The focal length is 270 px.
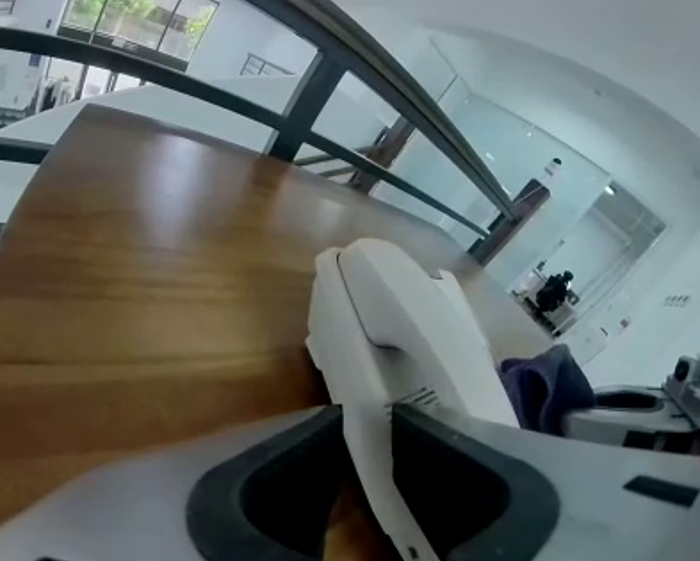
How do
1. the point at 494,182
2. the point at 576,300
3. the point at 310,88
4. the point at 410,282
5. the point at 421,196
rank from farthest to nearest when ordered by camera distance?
the point at 576,300 → the point at 494,182 → the point at 421,196 → the point at 310,88 → the point at 410,282

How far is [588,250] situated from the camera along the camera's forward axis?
151.04 inches

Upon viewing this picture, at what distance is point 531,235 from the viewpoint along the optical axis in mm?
3764

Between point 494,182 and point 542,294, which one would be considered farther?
point 542,294

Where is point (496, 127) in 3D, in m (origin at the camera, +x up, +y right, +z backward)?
(2.732, 2.554, -3.991)

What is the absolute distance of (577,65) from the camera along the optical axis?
194.0cm

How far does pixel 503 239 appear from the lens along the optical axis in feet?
5.173

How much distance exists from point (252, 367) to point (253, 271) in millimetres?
85

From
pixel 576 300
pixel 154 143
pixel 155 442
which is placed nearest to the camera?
pixel 155 442

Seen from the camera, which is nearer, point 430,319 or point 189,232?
point 430,319

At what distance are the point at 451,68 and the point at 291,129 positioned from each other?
503.2cm

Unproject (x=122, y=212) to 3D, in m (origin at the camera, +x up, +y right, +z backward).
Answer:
(0.049, -0.167, -0.162)

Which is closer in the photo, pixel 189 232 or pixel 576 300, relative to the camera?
pixel 189 232

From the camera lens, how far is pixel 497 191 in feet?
3.762

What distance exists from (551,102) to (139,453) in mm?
5036

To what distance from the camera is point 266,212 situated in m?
0.286

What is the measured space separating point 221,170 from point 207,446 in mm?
315

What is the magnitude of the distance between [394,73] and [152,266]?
1.960 feet

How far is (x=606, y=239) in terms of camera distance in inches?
141.71

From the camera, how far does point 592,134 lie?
2.762 m

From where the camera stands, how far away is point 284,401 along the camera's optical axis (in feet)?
0.455

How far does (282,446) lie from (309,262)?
0.198 meters

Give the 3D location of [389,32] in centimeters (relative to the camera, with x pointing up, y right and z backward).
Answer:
(353.9, 50.7, -299.9)
